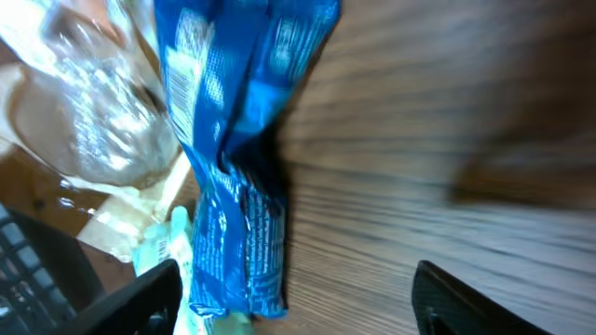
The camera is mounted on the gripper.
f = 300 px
depth check: pixel column 234, row 224 vs pixel column 549, row 282, which is farther
Answer:
Pixel column 234, row 224
depth check: pixel column 211, row 239 vs pixel column 453, row 87, which is farther
Answer:
Pixel column 211, row 239
depth check: pixel column 573, row 249 vs pixel column 109, row 273, which is farther
Answer:
Pixel column 109, row 273
Estimate how far pixel column 232, row 320 lies from pixel column 549, row 282 in the physical scene. Report lengths in mm.
Answer:
191 millimeters
